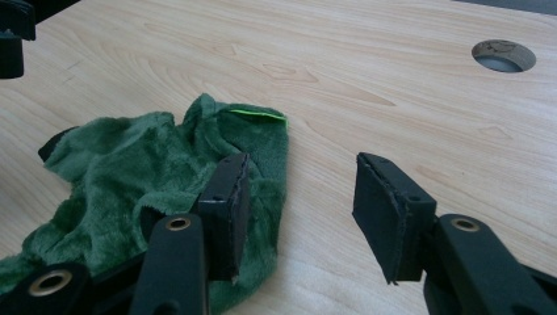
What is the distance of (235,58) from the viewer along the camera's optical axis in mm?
300

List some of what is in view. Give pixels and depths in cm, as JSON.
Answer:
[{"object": "fleece", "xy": [130, 158], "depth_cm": 19.4}]

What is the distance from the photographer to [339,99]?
24.7cm

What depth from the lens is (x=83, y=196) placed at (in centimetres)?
19.2

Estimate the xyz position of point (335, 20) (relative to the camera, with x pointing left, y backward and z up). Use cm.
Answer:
(-6.5, -32.2, 15.5)

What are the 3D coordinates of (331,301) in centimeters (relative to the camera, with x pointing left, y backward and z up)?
(-2.9, -15.5, -7.9)

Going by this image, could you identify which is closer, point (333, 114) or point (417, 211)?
point (417, 211)

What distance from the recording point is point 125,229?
16.5 centimetres

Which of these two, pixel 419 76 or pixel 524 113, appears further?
pixel 419 76

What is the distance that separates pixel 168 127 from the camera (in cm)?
21.6

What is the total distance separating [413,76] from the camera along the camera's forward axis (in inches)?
9.93

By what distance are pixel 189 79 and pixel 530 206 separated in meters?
0.29

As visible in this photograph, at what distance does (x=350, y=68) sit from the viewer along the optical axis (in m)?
0.27

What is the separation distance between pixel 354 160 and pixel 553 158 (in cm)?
13.1

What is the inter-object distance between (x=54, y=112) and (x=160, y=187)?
18.6 cm

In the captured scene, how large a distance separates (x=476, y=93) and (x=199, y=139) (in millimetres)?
225

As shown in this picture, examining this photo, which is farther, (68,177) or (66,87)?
(66,87)

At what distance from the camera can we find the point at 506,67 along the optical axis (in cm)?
24.7
